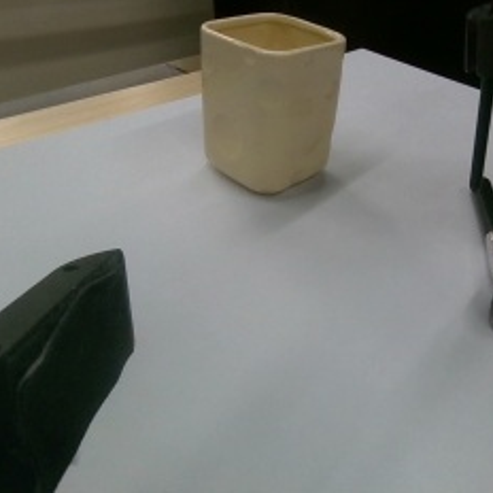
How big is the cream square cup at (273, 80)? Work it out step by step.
Physical size ~ 13.9 cm
Edge pixels: (273, 13), (273, 192)
Size in the image = 192 - 13 = 179 px
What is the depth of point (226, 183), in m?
0.359
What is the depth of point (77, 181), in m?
0.343
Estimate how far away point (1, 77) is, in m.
1.328
